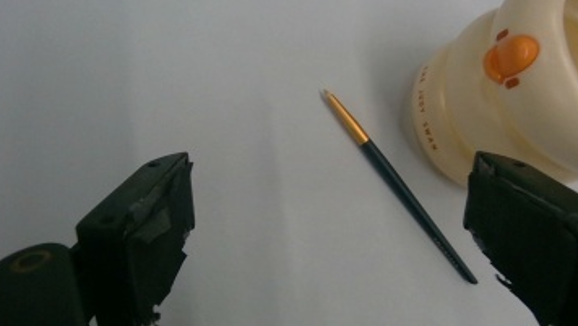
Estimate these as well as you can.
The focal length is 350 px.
What's the depth of the cream cup seen at [538, 85] in this frame? Measure in cm. Round it. Spell it out.
Answer: Fourteen centimetres
What's the depth of the point at [307, 2] in this frame? Measure in cm. Round it. Spell it out.
Answer: Twenty-three centimetres
What's the depth of the thin paintbrush seen at [398, 184] in this frame? Measure in cm. Round it. Spell it out.
Answer: Twenty-one centimetres
